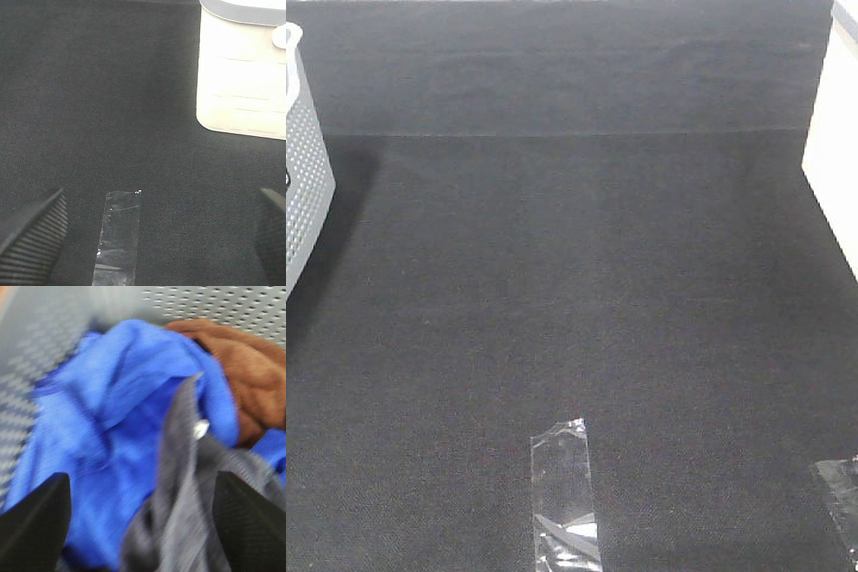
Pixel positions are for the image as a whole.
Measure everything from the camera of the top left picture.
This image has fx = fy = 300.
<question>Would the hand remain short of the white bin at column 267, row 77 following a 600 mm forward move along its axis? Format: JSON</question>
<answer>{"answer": false}</answer>
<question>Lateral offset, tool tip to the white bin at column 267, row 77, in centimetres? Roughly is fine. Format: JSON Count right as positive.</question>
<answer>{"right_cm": 13}</answer>
